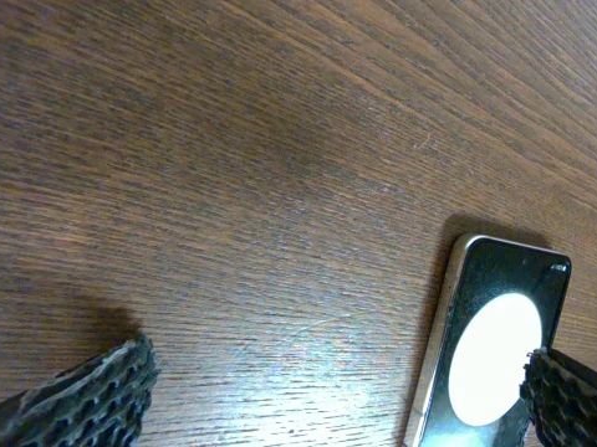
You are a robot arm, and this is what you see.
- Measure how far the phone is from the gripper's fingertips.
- roughly 9.1 centimeters
